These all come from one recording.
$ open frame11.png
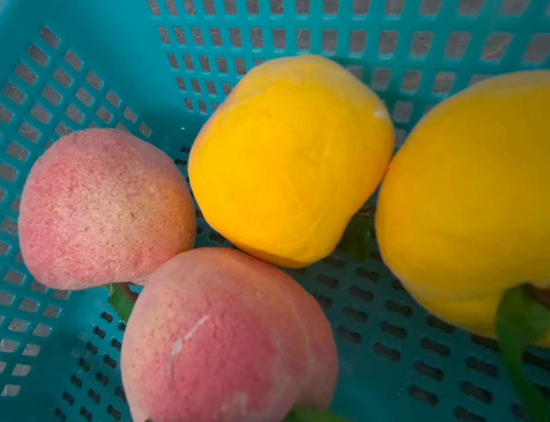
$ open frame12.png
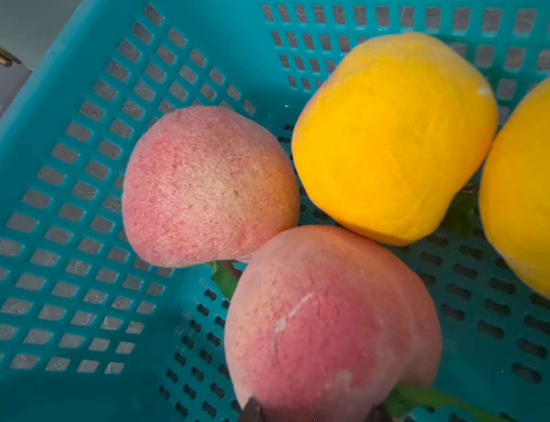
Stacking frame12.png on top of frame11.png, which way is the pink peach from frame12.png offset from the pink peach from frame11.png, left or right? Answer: right
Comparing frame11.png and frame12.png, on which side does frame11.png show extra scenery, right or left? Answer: right
